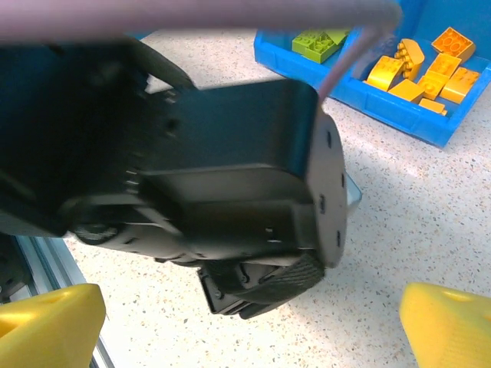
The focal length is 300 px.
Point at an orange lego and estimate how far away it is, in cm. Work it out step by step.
Position in the image: (453, 44)
Edges: (439, 36), (470, 57)
Span in the image = sqrt((470 - 439)**2 + (57 - 36)**2) = 37 px
True span ~ 5.5 cm
Depth = focal length * true span / span in the image = 300 * 5.5 / 37 = 44.6 cm
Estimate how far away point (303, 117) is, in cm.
8.5
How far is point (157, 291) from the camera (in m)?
0.332
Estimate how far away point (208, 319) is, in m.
0.311
